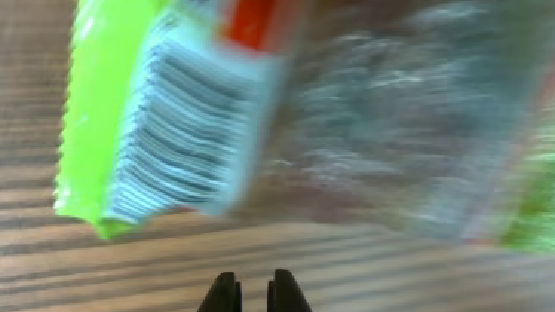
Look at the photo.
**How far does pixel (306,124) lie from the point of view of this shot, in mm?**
about 103 millimeters

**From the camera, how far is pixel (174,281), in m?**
about 0.123 meters

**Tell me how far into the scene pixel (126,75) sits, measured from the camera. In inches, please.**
about 3.4 inches

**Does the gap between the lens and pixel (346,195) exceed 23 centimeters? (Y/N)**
N

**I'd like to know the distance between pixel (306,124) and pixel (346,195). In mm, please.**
about 25 millimeters

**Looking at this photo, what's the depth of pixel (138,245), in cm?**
about 11.4 centimeters

